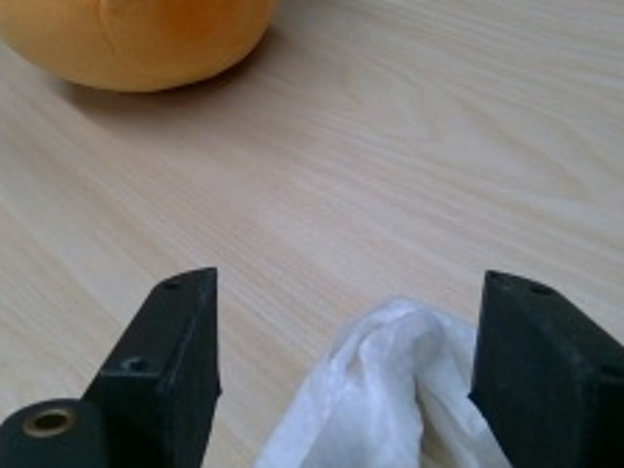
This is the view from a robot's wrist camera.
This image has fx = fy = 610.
Q1. Where along the depth axis is the crumpled white wipe at pixel x=355, y=430, counting from the camera?
a) 14 cm
b) 7 cm
A1. a

Q2. So which is further, point x=605, y=246 or point x=511, y=402?
a) point x=605, y=246
b) point x=511, y=402
A2. a

Q3. Would you say point x=40, y=352 or point x=132, y=438 is farther from the camera?
a) point x=40, y=352
b) point x=132, y=438
A3. a

Q4. Find the real distance, not the image one, between point x=605, y=246 and the crumpled white wipe at pixel x=355, y=430.
a) 10 cm
b) 6 cm
A4. a

